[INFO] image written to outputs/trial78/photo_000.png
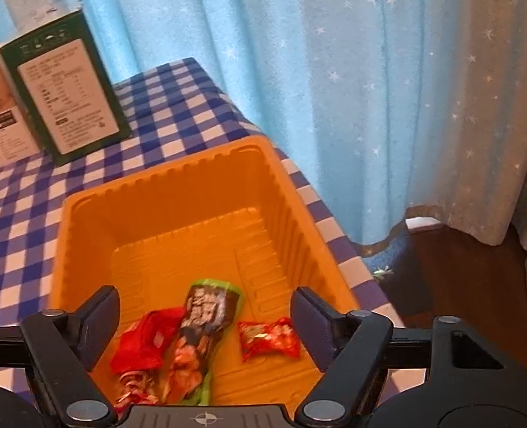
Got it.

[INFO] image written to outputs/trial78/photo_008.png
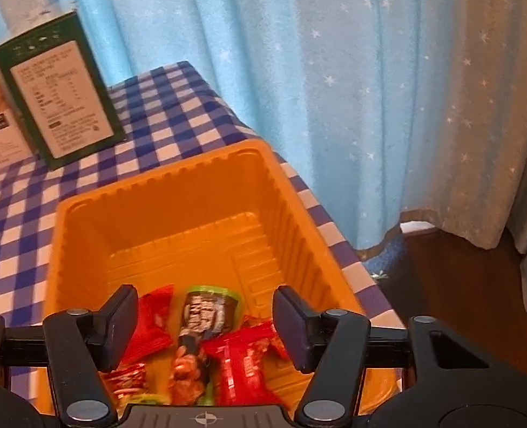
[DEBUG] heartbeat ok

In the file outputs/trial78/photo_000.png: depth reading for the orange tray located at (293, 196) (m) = 0.328
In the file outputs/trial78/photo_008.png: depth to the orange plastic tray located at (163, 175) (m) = 0.376
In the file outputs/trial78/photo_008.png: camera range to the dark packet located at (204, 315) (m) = 0.309
